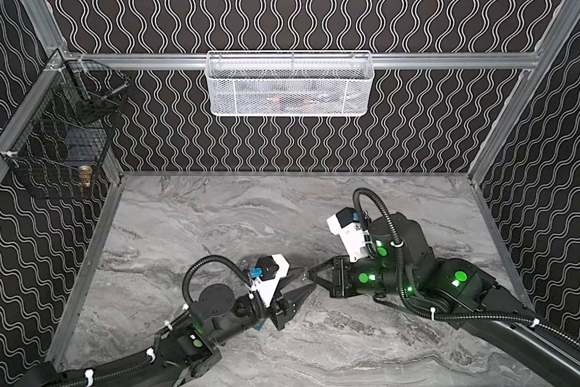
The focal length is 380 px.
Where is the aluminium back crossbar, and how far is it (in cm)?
(73, 59), 92.2 cm
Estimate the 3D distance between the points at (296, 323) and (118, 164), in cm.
77.3
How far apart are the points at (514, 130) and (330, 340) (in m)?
0.79
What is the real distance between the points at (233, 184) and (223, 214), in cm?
12.3
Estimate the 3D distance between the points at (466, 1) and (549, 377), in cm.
80.0
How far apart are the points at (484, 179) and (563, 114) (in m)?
0.37
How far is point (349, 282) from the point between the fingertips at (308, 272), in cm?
10.4
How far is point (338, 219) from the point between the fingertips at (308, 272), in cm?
11.8
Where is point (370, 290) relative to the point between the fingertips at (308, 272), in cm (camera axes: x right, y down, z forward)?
8.9, 1.3, -10.2
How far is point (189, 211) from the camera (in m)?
1.13
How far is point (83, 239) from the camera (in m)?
1.08
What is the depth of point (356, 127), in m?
1.14
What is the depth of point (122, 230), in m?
1.08
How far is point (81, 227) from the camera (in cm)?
106.1
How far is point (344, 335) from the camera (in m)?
0.90
